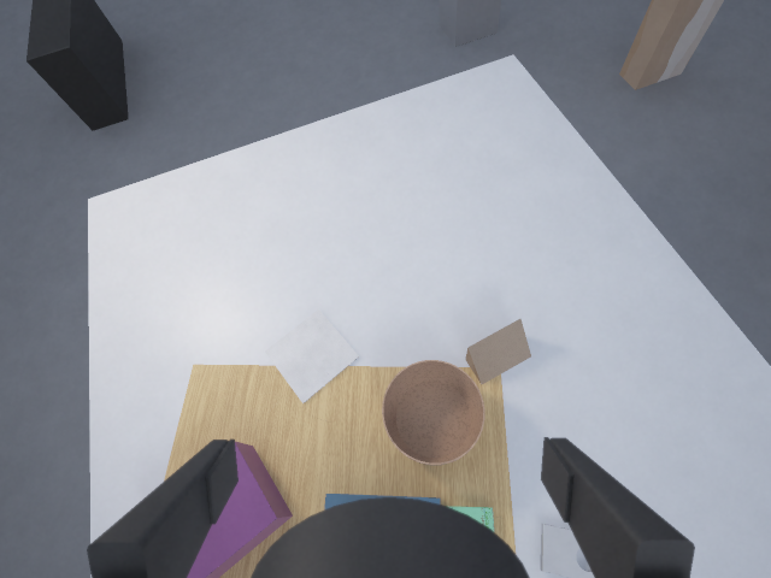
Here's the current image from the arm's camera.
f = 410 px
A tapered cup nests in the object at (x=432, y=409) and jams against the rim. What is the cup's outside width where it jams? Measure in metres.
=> 0.106 m.
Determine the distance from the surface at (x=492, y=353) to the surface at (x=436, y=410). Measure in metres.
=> 0.095 m.
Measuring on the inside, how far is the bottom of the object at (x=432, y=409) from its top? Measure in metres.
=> 0.055 m.
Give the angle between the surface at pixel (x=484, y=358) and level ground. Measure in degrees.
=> 53 degrees.
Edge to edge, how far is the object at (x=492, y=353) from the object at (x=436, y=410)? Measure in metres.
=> 0.023 m.
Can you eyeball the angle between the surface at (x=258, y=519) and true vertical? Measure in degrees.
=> 90 degrees.
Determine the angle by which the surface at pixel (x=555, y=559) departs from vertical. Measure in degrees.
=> 90 degrees.
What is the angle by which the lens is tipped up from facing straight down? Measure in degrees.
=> 27 degrees.
